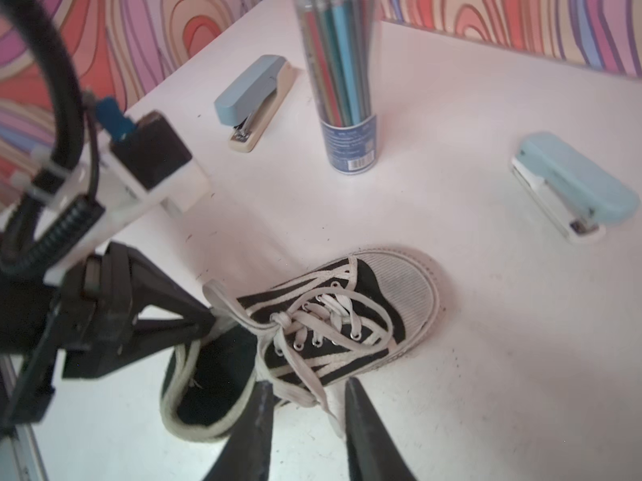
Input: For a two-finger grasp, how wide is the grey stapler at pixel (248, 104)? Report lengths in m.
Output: 0.071 m.
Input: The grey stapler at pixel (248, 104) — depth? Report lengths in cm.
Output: 36.5 cm.
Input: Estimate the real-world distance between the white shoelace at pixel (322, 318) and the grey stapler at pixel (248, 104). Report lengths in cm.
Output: 28.4 cm.
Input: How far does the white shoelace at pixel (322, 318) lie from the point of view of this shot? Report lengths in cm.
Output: 23.8 cm.
